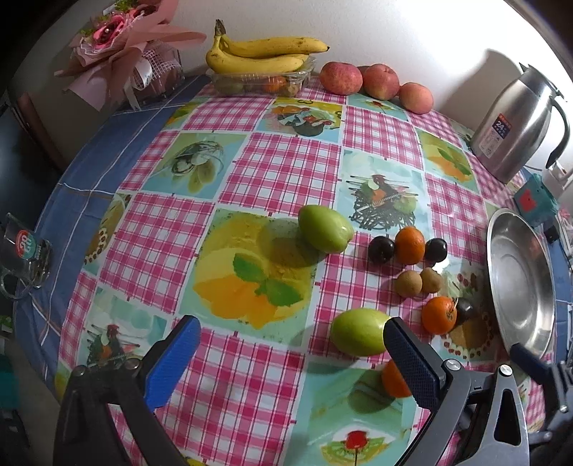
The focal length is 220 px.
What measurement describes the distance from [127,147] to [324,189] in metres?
0.344

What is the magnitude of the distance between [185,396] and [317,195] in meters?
0.240

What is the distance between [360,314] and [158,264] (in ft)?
0.639

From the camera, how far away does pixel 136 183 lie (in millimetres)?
239

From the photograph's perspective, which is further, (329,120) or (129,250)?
(329,120)

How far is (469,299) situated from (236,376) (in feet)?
0.847

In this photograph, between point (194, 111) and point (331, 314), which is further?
point (194, 111)

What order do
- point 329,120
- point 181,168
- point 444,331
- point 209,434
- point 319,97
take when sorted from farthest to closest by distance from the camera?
point 319,97 → point 329,120 → point 181,168 → point 444,331 → point 209,434

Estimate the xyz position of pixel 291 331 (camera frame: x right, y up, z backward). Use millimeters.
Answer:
(1, -66, -178)

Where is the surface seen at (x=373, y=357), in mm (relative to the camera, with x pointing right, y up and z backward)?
(74, -93, -169)

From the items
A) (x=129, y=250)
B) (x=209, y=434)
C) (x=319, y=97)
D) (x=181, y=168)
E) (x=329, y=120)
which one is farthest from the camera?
(x=319, y=97)

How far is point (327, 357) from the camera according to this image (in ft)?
0.553

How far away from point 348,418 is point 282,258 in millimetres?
159

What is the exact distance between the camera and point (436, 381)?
57 mm

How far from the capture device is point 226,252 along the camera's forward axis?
0.671 ft

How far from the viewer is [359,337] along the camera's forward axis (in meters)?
0.146

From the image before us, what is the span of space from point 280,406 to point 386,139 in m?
0.354

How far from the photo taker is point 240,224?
0.709ft

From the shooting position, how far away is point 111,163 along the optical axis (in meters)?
0.260

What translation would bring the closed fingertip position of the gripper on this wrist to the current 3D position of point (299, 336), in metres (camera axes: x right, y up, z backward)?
(0.008, -0.035, -0.046)

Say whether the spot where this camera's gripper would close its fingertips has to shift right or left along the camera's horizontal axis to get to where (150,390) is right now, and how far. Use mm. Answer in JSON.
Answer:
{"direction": "left", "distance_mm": 49}

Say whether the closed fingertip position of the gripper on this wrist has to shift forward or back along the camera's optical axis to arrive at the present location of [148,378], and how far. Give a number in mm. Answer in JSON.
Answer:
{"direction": "back", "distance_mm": 74}

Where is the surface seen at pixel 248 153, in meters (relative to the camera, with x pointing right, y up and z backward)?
(-0.053, 0.125, -0.256)

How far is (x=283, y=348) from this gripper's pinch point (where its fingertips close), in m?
0.061

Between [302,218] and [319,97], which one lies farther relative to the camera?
[319,97]

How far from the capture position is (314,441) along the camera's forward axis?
13.4 centimetres

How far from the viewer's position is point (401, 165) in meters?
0.257
